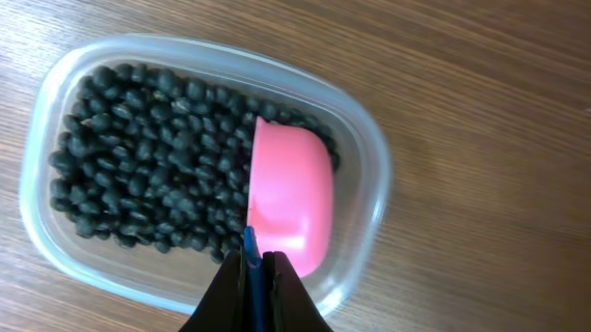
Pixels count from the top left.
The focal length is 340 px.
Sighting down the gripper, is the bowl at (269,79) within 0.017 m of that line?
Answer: No
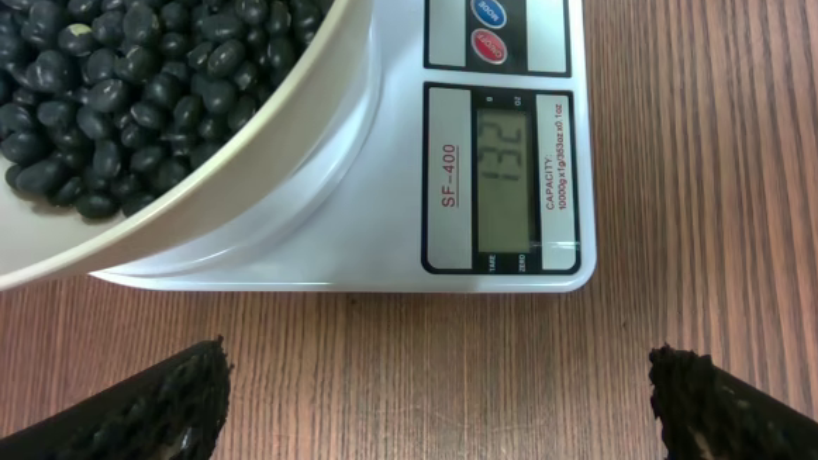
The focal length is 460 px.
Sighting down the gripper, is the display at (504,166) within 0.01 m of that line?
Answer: No
